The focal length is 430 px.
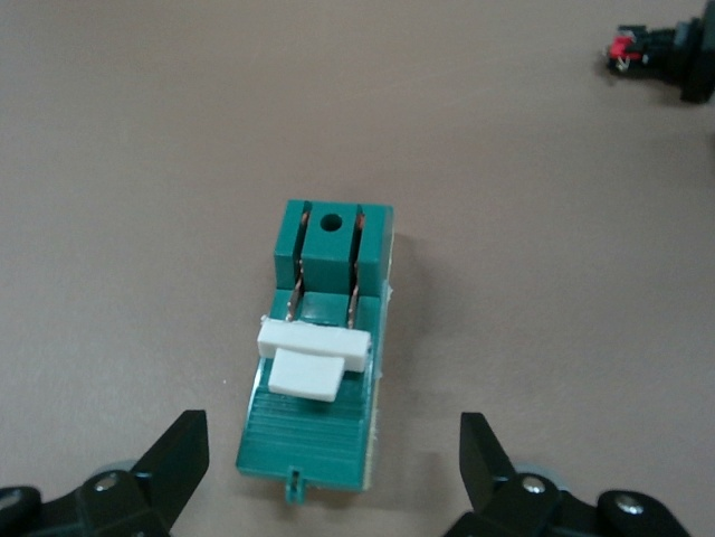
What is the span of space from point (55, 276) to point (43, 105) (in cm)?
15.1

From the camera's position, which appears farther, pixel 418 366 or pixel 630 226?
pixel 630 226

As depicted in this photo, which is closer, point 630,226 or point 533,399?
point 533,399

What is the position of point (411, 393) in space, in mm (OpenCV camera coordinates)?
(21, 51, 183)

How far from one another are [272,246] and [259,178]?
50 mm

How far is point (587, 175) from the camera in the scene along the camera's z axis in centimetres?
23.6

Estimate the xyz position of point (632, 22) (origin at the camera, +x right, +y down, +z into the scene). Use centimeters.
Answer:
(19.0, -17.5, 30.1)

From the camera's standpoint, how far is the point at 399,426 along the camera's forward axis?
0.18m

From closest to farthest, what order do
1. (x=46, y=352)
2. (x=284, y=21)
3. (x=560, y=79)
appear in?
(x=46, y=352)
(x=560, y=79)
(x=284, y=21)

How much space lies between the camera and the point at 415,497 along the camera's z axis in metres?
0.16

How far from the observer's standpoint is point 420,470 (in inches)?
6.58

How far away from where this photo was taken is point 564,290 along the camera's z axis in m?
0.20

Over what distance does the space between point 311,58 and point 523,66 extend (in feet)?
0.48

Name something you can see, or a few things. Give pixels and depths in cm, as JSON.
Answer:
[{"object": "white lever", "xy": [311, 358], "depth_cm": 14.6}]

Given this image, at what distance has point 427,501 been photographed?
162 millimetres

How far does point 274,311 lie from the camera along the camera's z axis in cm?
16.9

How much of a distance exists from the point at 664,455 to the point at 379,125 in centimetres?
21.7

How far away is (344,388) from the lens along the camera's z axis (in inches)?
6.03
